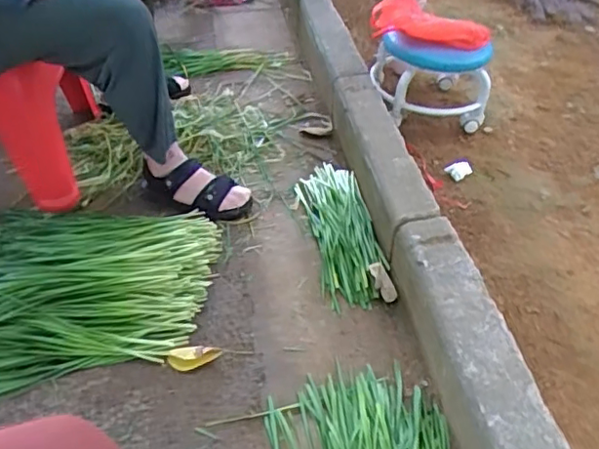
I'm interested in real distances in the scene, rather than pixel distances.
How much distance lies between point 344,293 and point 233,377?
0.246 metres

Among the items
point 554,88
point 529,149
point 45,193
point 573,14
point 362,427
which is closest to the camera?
point 362,427

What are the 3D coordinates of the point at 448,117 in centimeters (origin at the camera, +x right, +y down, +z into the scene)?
(34.6, -24.9, 136.1)

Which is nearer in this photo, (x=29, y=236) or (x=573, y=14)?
(x=29, y=236)

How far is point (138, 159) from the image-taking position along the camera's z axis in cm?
128.9

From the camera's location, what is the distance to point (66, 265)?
3.147ft

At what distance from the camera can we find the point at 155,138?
3.851ft

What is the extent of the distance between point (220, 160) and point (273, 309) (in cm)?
42.9

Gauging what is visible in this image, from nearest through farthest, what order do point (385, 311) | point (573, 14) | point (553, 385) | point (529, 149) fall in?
point (553, 385) < point (385, 311) < point (529, 149) < point (573, 14)

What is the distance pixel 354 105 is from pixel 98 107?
0.654 m

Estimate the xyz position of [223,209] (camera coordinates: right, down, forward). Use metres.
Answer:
(-0.150, -0.030, 1.161)

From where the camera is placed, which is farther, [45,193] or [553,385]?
[45,193]

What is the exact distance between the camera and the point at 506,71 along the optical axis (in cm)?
158.9

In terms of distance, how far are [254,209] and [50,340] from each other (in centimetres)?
45.4

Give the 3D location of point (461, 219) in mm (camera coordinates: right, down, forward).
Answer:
(317, -10, 1143)

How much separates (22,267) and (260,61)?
906 mm

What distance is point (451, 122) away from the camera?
1375mm

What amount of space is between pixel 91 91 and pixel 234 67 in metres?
0.409

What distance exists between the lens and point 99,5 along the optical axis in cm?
91.7

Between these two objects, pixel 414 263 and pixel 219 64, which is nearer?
pixel 414 263

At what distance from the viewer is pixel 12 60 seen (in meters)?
0.965

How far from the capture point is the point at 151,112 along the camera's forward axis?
1.097m

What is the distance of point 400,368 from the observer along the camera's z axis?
35.76 inches
